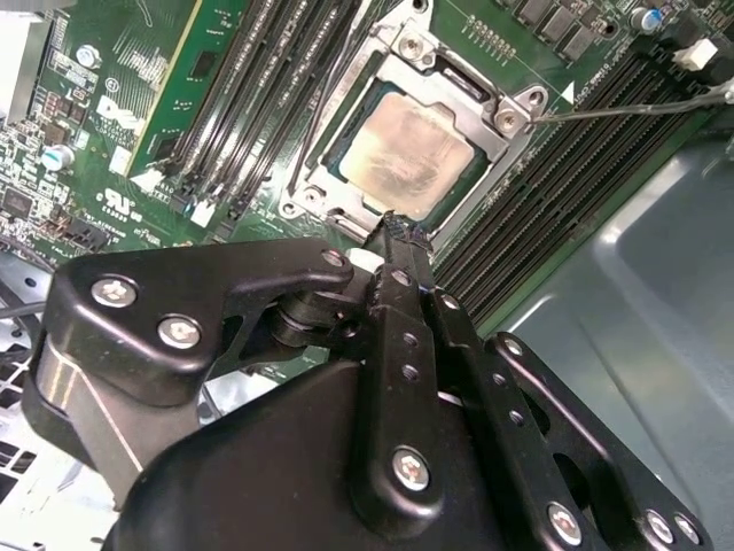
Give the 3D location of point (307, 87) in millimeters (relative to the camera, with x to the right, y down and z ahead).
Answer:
(-22, -70, 172)

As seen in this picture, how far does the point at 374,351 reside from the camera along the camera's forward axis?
86 mm

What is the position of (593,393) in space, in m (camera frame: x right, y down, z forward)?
(0.083, 0.044, 0.164)

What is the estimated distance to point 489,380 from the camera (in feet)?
0.303

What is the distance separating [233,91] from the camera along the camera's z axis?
0.171 metres

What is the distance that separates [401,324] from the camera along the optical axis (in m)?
0.097

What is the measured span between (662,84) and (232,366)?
7.07 inches

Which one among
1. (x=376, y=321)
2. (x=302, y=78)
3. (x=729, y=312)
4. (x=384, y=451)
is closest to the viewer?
(x=384, y=451)

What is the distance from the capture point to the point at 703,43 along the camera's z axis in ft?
0.487

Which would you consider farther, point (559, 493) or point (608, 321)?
point (608, 321)

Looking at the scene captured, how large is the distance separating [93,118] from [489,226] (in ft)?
0.558

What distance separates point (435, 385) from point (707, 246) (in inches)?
5.26

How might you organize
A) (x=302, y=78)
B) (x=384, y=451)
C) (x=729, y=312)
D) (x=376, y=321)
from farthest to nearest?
1. (x=302, y=78)
2. (x=729, y=312)
3. (x=376, y=321)
4. (x=384, y=451)

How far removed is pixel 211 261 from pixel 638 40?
168mm

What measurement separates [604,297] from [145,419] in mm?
174

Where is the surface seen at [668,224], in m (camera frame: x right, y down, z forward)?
(0.119, -0.019, 0.177)

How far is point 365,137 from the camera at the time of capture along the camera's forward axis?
0.575 ft

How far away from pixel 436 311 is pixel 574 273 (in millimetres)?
113

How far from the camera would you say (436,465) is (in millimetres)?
65

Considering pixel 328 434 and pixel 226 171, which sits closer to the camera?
pixel 328 434

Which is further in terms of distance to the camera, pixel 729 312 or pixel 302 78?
pixel 302 78

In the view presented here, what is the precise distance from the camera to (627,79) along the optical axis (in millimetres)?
168

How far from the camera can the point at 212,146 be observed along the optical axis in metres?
0.182
